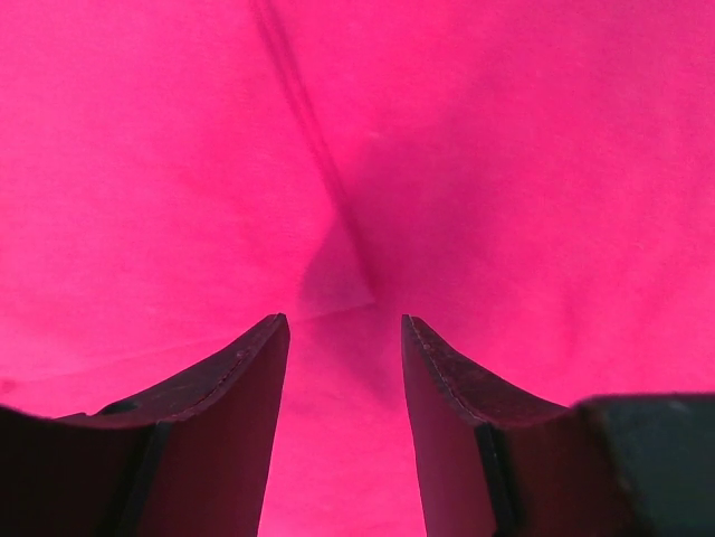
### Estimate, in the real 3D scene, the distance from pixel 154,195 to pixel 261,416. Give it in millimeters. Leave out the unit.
104

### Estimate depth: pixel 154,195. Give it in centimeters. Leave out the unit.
17

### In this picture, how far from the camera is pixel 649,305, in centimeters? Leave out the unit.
16

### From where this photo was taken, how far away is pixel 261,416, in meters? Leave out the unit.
0.11

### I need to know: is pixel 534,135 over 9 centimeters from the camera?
Yes.

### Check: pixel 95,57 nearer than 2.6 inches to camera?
No.

